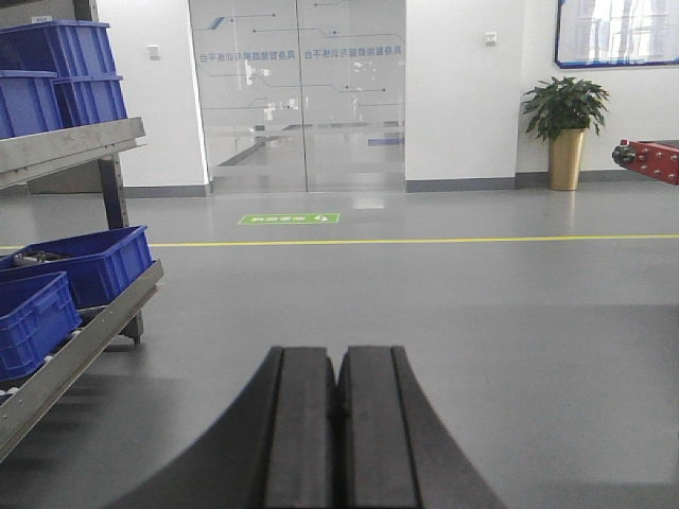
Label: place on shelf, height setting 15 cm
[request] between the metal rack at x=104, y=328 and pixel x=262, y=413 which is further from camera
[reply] The metal rack at x=104, y=328
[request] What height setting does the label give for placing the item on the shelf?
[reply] The label gives a height setting of 15 cm.
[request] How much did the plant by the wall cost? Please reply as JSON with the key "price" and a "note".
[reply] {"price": null, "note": "The photo can't show what the plant cost."}
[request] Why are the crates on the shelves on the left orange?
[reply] They're blue, not orange.
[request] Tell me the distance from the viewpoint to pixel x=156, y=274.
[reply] Approximately 2.0 m
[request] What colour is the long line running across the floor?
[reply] The line across the floor is yellow.
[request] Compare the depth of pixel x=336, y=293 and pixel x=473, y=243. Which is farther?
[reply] Pixel x=473, y=243
